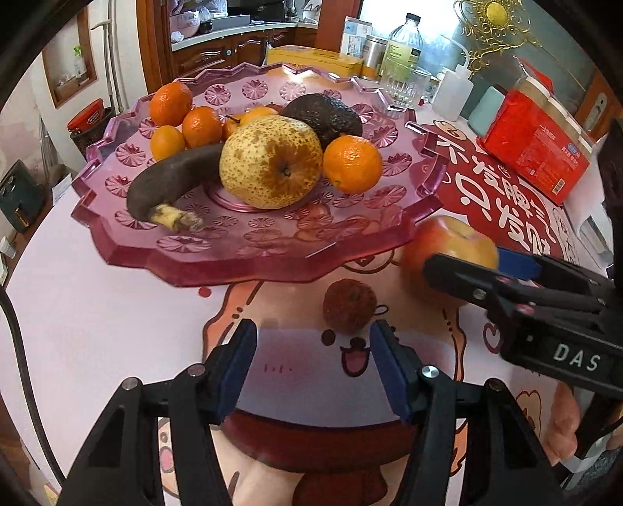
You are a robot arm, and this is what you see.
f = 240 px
how wide the small reddish fruit is?
1: 18 mm 2: 6 mm 3: 10 mm 4: 32 mm

4

The pink fruit dish and the small reddish fruit: which is further from the camera?
1: the pink fruit dish 2: the small reddish fruit

2

